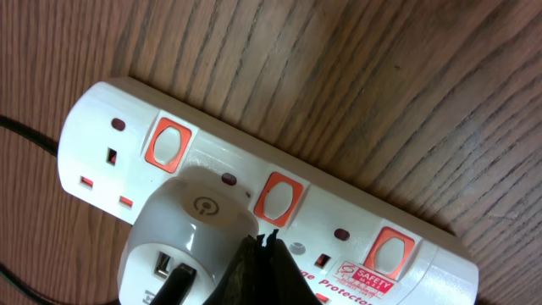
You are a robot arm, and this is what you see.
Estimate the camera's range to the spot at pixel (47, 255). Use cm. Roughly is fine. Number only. 21
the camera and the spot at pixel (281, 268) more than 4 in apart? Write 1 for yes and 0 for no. 0
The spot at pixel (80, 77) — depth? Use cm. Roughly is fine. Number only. 14
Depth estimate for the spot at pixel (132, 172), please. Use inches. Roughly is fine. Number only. 5
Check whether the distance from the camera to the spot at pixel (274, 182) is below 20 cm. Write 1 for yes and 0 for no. 1
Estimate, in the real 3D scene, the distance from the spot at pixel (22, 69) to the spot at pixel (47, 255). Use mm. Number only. 143
